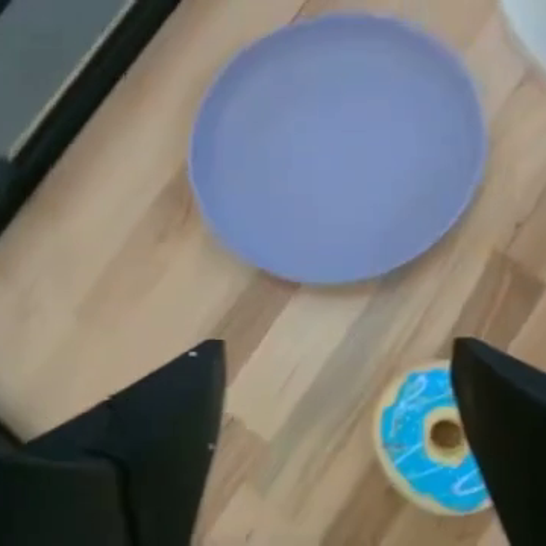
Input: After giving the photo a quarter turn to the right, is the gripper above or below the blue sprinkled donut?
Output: above
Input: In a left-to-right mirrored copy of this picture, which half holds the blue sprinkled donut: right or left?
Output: left
